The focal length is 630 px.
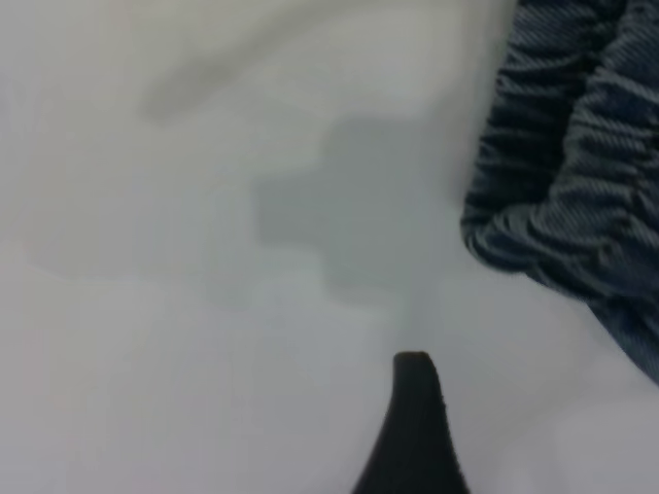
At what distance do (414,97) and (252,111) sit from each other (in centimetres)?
4.5

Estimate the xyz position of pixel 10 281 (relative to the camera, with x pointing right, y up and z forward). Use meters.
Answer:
(-0.104, -0.009, 0.203)

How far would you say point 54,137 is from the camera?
0.617 ft

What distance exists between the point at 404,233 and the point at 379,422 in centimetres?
6.6

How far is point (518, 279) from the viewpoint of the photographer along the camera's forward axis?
186 mm

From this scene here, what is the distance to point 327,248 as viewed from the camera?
0.190 m

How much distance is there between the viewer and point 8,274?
20.3 cm

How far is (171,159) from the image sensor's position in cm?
18.7

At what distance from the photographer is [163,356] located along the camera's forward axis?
0.211 metres

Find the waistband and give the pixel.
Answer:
[565, 184]

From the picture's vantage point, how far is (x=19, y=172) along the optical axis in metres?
0.190

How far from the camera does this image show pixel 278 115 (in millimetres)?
178

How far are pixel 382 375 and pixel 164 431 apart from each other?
81 millimetres

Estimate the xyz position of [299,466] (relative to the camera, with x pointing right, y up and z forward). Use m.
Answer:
(-0.013, -0.072, 0.213)

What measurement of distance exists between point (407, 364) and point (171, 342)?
109 millimetres
